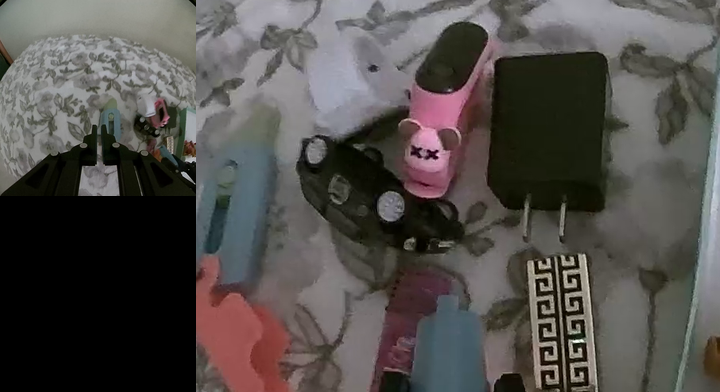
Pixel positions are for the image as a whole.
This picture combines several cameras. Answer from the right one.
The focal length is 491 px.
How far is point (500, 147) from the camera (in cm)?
15.7
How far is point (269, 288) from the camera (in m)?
0.202
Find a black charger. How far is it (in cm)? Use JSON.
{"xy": [548, 132], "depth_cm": 15.3}
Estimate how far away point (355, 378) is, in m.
0.176
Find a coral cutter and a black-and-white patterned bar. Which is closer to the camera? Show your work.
Coral cutter: at (234, 343), depth ≈ 17.5 cm
Black-and-white patterned bar: at (561, 335), depth ≈ 14.4 cm
Depths: 14.4 < 17.5
Closer to the camera: black-and-white patterned bar
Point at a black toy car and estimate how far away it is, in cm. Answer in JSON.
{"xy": [373, 196], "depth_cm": 16.6}
